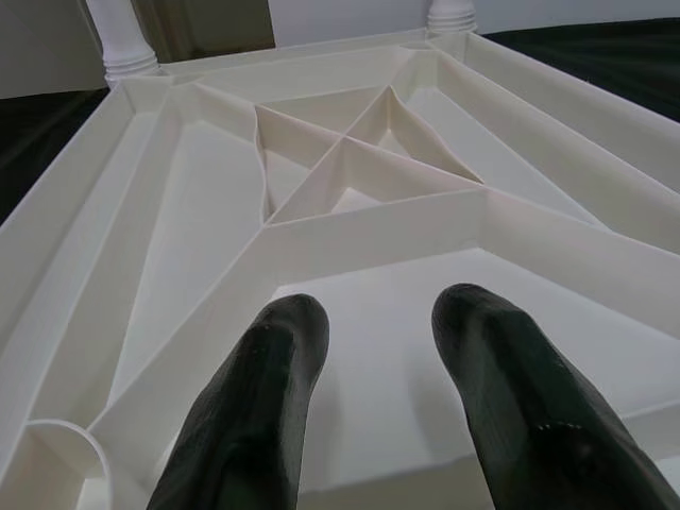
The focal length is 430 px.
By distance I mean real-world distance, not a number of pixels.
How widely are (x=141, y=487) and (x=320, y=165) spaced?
0.156 meters

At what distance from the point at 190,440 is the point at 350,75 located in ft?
1.241

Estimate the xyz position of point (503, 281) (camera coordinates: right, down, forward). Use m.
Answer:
(0.070, 0.011, 0.190)

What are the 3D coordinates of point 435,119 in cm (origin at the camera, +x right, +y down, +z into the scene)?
(7.1, -10.8, 33.8)

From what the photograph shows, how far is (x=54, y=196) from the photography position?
0.236 metres

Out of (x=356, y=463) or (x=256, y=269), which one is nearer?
(x=356, y=463)

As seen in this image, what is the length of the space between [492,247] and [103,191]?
242 mm

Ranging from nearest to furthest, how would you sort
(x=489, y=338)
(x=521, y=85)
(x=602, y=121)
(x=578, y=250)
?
(x=489, y=338) < (x=578, y=250) < (x=602, y=121) < (x=521, y=85)

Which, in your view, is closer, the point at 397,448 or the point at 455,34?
the point at 397,448

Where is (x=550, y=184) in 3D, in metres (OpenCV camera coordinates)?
(0.119, -0.042, 0.248)

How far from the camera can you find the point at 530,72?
0.321m

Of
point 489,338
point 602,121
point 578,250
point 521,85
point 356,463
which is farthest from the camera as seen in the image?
point 521,85

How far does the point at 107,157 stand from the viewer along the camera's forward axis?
0.316m

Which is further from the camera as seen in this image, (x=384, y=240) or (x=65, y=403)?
(x=384, y=240)

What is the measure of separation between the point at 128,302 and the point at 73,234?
0.270ft

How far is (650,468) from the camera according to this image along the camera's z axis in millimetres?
59

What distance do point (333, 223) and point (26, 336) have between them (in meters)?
0.139

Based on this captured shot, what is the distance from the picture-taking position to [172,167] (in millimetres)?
304

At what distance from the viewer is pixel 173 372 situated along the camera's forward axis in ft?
0.454

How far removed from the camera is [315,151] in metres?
0.268

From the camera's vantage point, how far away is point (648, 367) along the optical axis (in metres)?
0.149

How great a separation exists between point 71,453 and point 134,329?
0.228 feet

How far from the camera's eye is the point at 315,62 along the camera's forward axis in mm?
375
